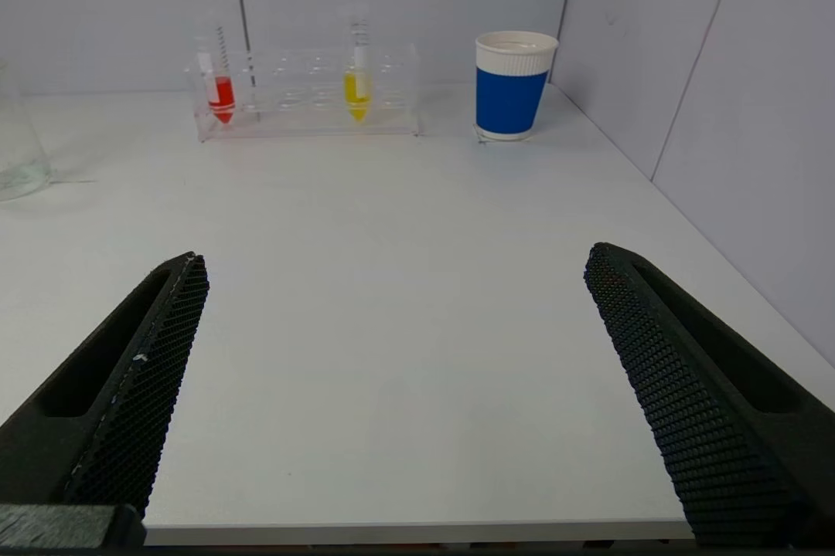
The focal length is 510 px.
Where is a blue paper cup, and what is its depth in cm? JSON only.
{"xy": [513, 51], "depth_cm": 45.6}
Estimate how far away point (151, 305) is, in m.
0.104
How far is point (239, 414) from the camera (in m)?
0.258
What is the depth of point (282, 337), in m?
0.301
